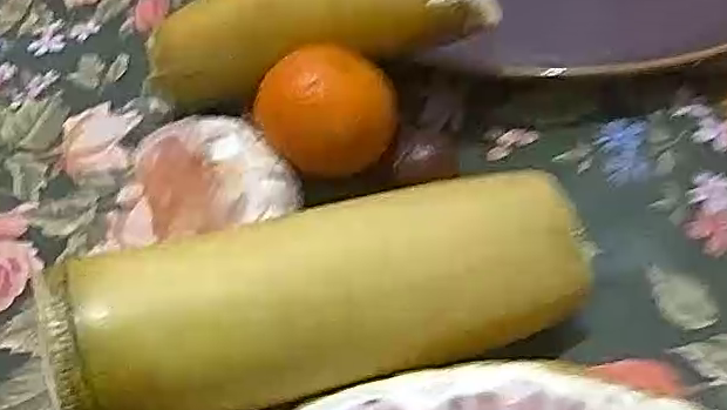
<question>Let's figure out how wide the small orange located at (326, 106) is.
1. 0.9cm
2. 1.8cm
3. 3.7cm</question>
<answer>3. 3.7cm</answer>
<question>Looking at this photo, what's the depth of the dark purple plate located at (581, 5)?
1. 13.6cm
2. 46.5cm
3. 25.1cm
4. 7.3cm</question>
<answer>3. 25.1cm</answer>
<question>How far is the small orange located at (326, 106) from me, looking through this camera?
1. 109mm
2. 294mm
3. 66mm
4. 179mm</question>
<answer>4. 179mm</answer>
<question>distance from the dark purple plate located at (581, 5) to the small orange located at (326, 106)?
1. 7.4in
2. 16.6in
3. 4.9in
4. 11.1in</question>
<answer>3. 4.9in</answer>
